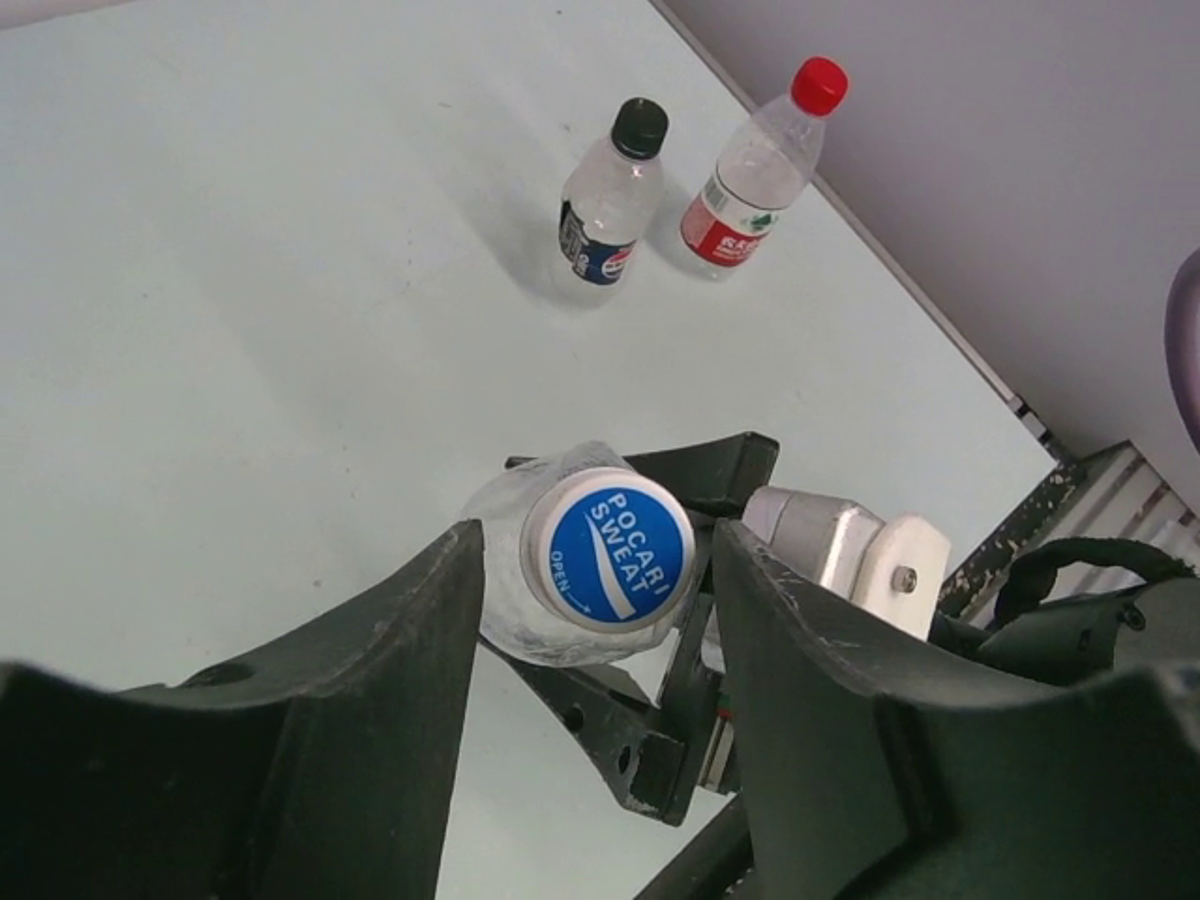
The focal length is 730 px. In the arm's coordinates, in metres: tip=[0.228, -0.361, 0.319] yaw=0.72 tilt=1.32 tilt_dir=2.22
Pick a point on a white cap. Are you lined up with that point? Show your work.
White cap: at (606, 535)
Going straight down, the gripper lands at: (597, 542)
Error right in the image ≈ 0.001 m
Error up in the image ≈ 0.001 m
Image right, in the arm's axes = (cos(yaw), sin(yaw)) = (cos(0.72), sin(0.72)) = (0.752, 0.659)
Image up, in the arm's axes = (-sin(yaw), cos(yaw)) = (-0.659, 0.752)
Move = error right · image right + error up · image up = 0.001 · (0.752, 0.659) + 0.001 · (-0.659, 0.752) = (0.000, 0.001) m
Target = tip + move = (0.228, -0.361) + (0.000, 0.001) = (0.228, -0.360) m
Length of the move = √(0.000² + 0.001²) = 0.001 m
Lined up (within 0.02 m)? 0.001 < 0.02, so yes
